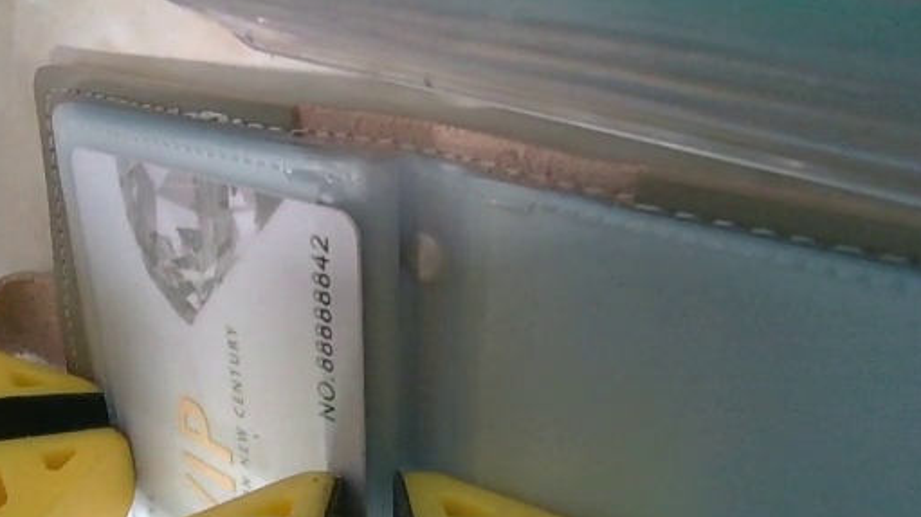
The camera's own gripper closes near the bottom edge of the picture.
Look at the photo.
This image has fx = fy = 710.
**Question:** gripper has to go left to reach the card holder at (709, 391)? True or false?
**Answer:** False.

